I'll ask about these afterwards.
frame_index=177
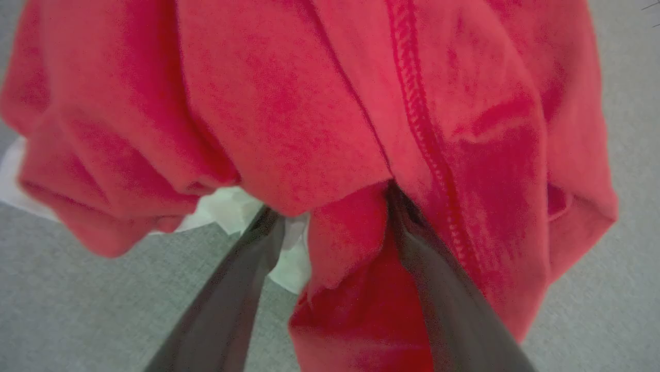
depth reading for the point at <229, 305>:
6 cm.
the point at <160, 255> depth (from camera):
10 cm.
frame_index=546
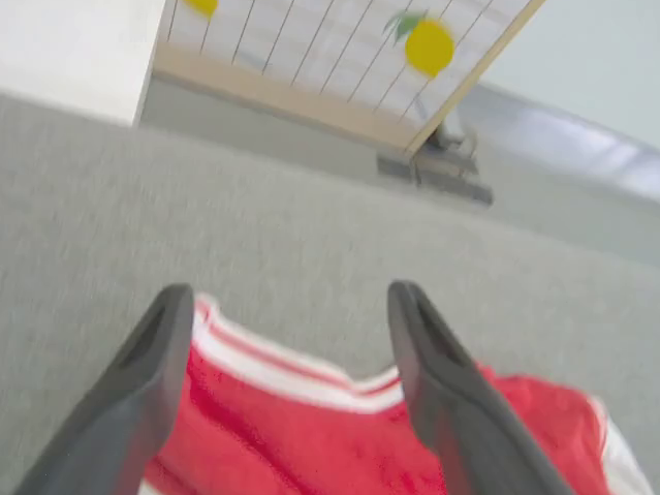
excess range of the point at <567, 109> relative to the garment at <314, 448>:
93 cm.
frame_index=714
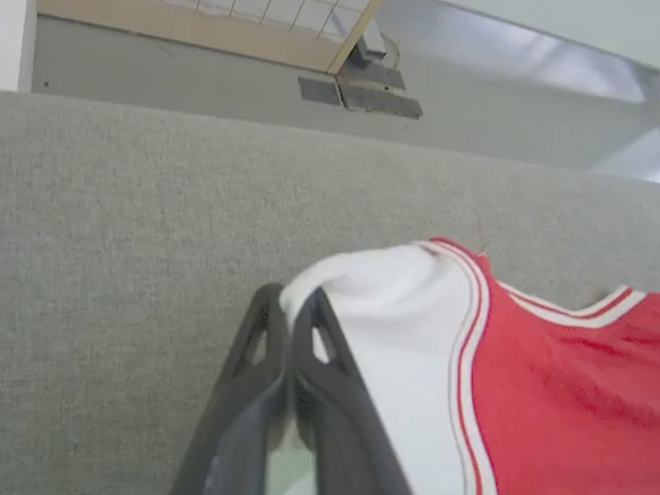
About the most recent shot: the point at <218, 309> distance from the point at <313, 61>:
73 cm.
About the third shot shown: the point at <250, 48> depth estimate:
80 cm.
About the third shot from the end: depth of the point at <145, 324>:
10 cm.
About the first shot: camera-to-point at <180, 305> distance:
10 cm.
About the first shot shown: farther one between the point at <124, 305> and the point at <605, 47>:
The point at <605, 47>.
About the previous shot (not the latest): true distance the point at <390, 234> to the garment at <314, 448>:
15 cm.
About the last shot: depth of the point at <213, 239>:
23 cm.
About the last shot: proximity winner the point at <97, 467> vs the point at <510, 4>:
The point at <97, 467>.
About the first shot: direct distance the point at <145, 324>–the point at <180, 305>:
2 cm.
